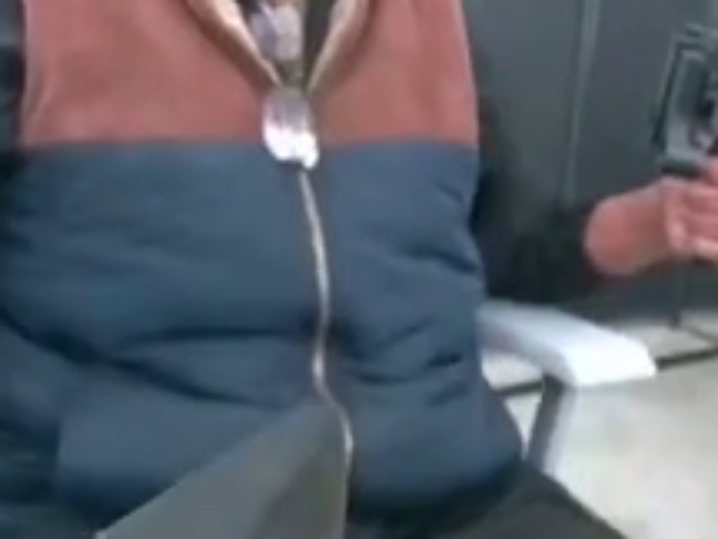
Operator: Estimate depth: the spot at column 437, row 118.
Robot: 839 mm
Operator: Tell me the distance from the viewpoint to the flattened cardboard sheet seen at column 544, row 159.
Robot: Can't see any flattened cardboard sheet
